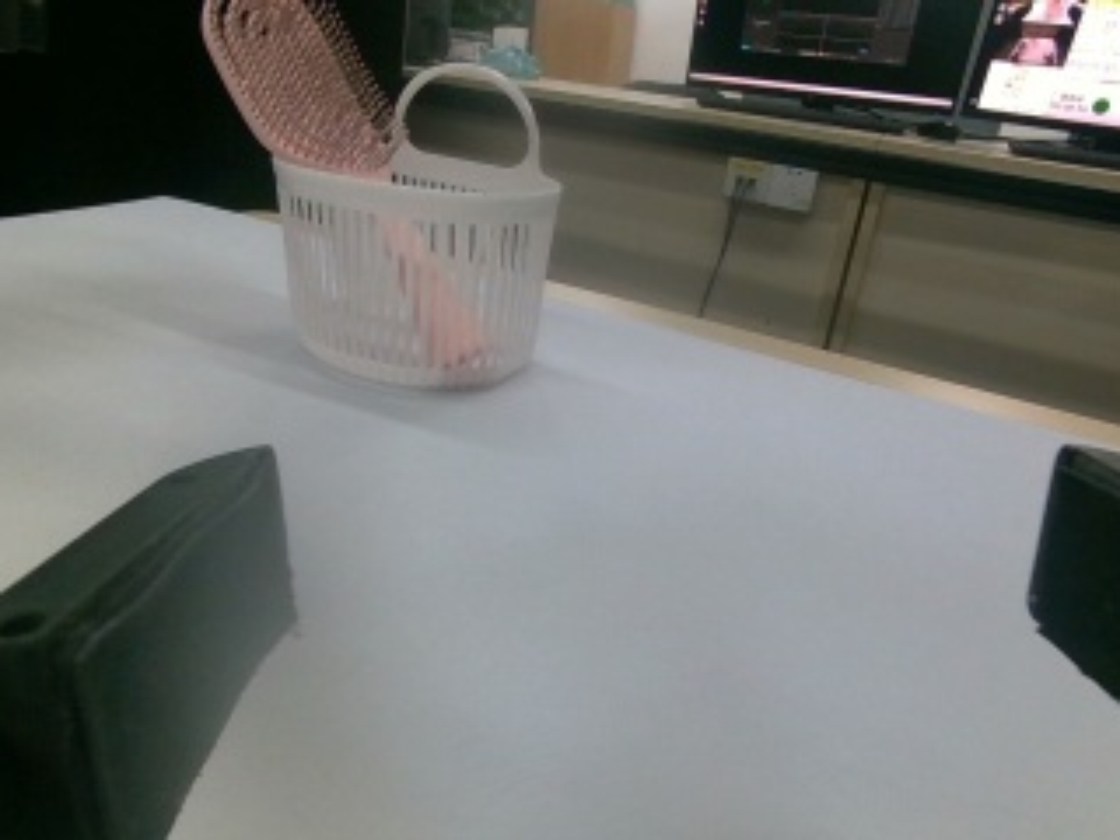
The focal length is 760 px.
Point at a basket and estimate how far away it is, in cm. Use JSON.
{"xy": [418, 250], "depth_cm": 32.4}
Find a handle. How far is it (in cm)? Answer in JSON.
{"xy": [460, 68], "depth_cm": 37.5}
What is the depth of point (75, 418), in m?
0.304
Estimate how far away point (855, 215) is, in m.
1.409
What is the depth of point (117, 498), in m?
0.259
